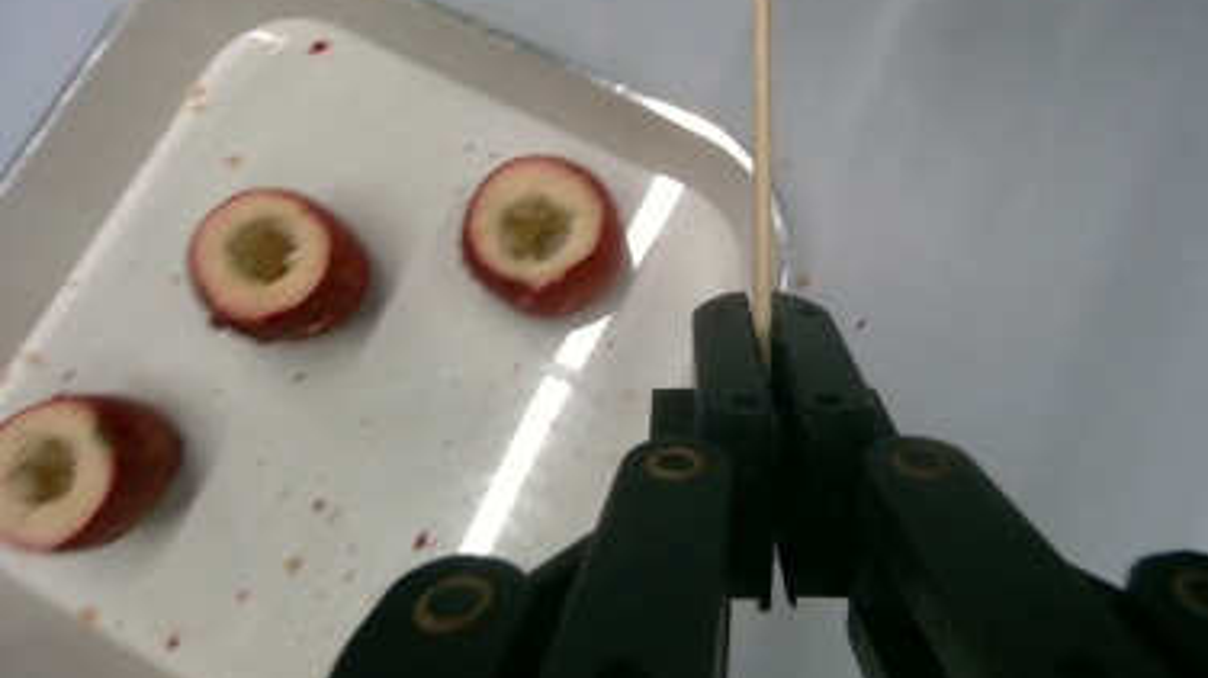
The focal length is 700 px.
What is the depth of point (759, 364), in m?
0.083
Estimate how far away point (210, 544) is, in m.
0.140
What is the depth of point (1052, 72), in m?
0.154
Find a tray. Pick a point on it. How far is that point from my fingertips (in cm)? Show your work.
Where the fingertips would meet: pixel (741, 358), depth ~ 11.4 cm
Tray: pixel (412, 438), depth ~ 14.3 cm
Forward = object depth - fingertip depth = 14.3 - 11.4 = 2.9 cm
Right of the fingertips ~ -6.5 cm
Down from the fingertips ~ 1.8 cm
Distance = sqrt(forward**2 + right**2 + down**2) = sqrt(2.9**2 + (-6.5)**2 + 1.8**2) = 7.3 cm
